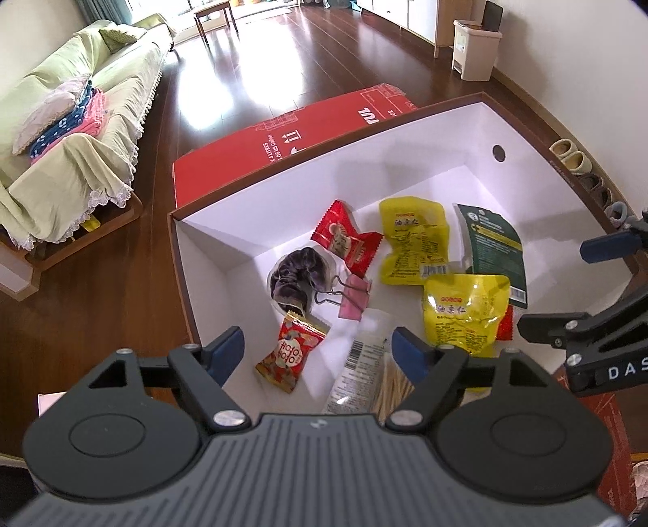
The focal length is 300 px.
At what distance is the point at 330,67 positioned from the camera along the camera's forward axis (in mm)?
1784

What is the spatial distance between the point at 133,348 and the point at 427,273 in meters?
1.139

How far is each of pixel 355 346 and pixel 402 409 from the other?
0.635 feet

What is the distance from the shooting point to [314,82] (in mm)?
1695

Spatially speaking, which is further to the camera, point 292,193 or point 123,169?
point 123,169

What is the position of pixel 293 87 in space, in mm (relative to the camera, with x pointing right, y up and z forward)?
(-157, 1081, 1693)

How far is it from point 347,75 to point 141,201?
4.777 ft

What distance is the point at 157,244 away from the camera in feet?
3.940

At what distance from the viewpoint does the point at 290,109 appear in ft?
5.125

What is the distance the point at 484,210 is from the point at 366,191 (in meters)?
0.137

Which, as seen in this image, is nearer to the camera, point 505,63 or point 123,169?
point 123,169

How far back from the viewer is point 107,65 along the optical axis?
1689mm

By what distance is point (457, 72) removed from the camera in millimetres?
1631

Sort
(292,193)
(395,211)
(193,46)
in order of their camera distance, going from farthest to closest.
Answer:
1. (193,46)
2. (395,211)
3. (292,193)

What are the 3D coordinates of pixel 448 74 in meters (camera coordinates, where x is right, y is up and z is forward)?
(0.879, 1.242, 1.629)

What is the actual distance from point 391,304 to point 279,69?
2137mm

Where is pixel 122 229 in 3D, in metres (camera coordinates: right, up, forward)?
(-0.986, 0.146, 1.282)

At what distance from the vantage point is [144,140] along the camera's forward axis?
5.390 ft

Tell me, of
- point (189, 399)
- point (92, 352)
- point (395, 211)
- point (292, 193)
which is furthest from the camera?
point (92, 352)

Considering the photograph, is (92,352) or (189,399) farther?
(92,352)

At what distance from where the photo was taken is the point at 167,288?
42.90 inches

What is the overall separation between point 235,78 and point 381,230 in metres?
2.120

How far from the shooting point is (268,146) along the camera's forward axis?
0.418 meters
